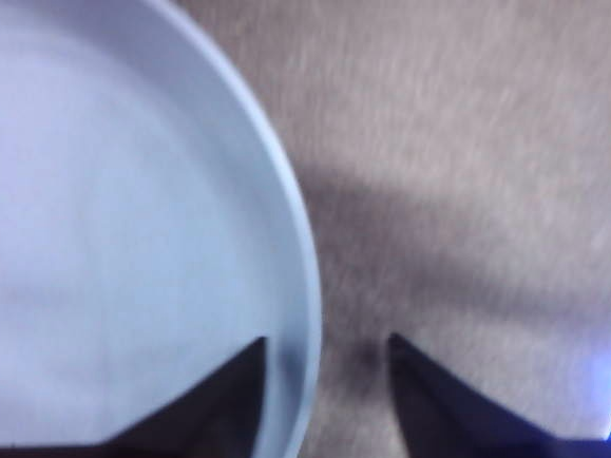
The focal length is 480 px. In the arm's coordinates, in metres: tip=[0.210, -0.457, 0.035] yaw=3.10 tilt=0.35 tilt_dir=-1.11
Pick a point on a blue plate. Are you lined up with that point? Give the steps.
Blue plate: pixel (111, 232)
Where the gripper would land: (345, 346)
Error right in the picture ≈ -0.072 m
Error up in the picture ≈ 0.035 m
Picture right, in the arm's axes = (cos(yaw), sin(yaw)) = (cos(3.10), sin(3.10)) = (-0.999, 0.042)
Picture up, in the arm's axes = (-sin(yaw), cos(yaw)) = (-0.042, -0.999)
Move = error right × picture right + error up × picture up = -0.072 × (-0.999, 0.042) + 0.035 × (-0.042, -0.999) = (0.070, -0.038) m
New position = tip + move = (0.210, -0.457) + (0.070, -0.038) = (0.280, -0.495) m
Length of the move = √(0.070² + (-0.038)²) = 0.080 m
Lined up (within 0.02 m)? 0.080 ≥ 0.02, so no
